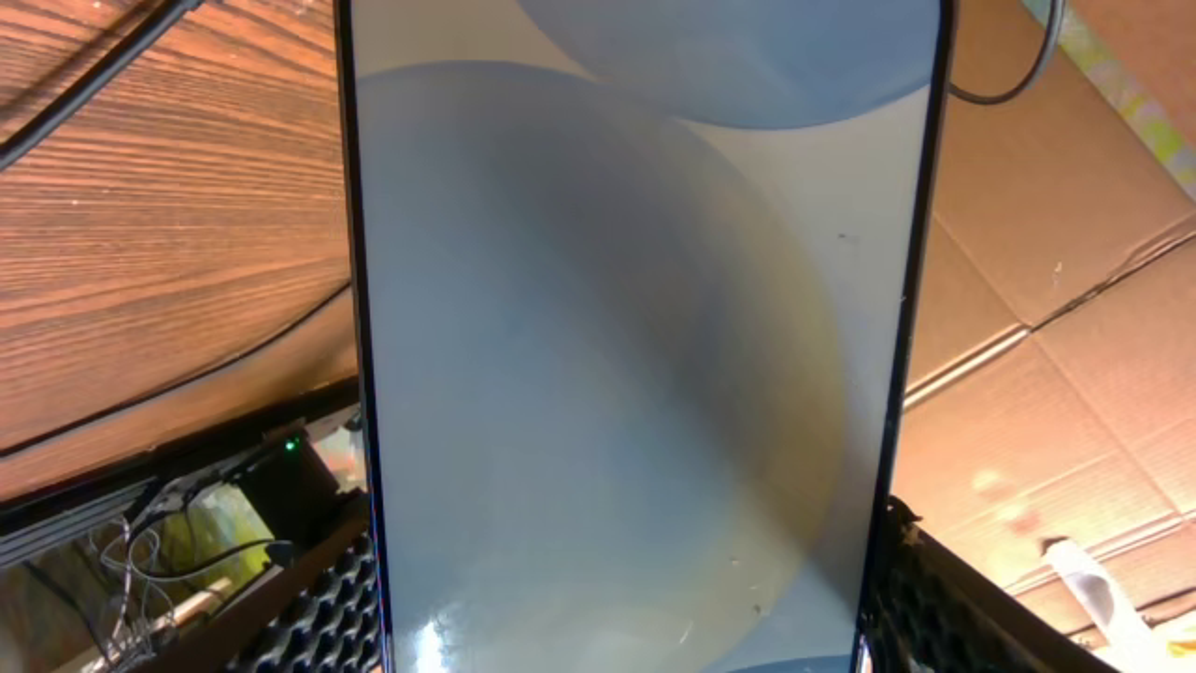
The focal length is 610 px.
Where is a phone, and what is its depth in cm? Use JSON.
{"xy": [641, 165], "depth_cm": 7.5}
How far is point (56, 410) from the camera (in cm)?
29.5
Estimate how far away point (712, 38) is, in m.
0.072
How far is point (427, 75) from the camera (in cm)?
7.3
